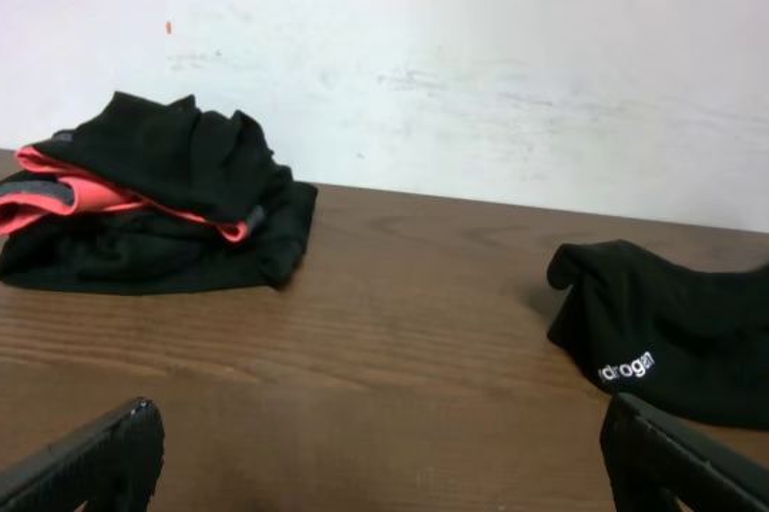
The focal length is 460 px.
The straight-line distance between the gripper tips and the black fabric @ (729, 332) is 367 mm.
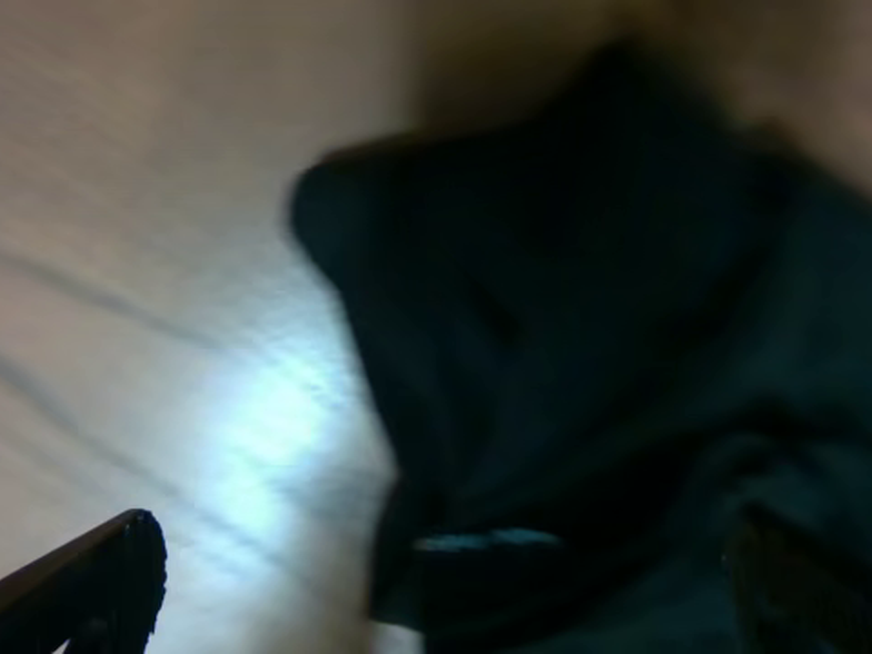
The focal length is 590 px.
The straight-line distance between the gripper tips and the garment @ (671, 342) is 168 mm.
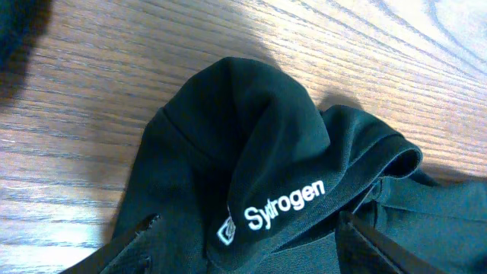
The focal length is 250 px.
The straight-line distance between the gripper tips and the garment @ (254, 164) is 25 mm.
